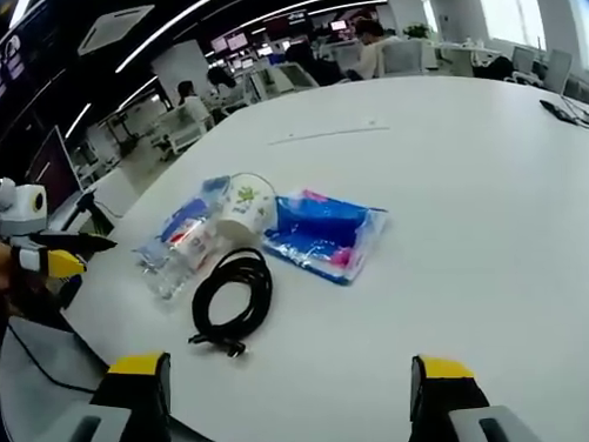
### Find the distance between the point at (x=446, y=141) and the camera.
Around 38.2 cm.

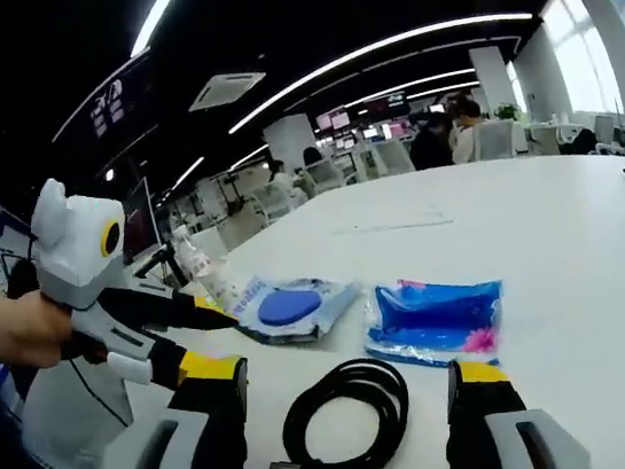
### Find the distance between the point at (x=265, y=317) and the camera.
Around 32.8 cm.

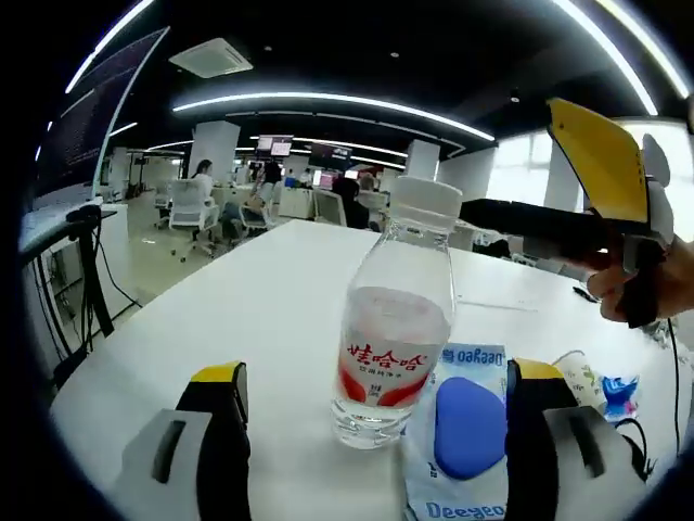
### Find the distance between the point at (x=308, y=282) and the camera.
Around 39.4 cm.

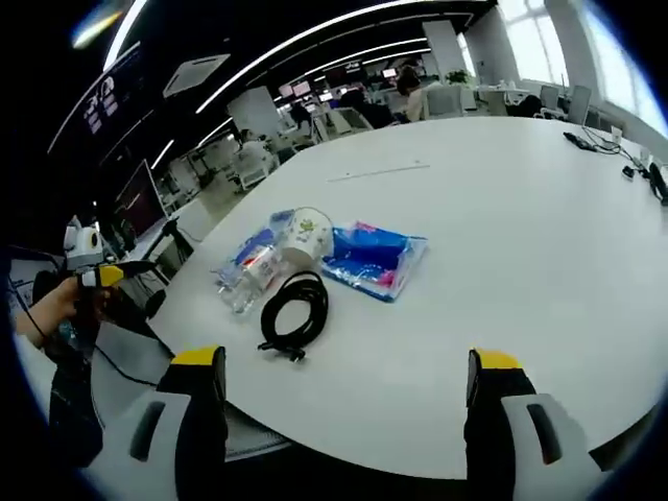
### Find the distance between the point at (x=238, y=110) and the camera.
Around 426.8 cm.

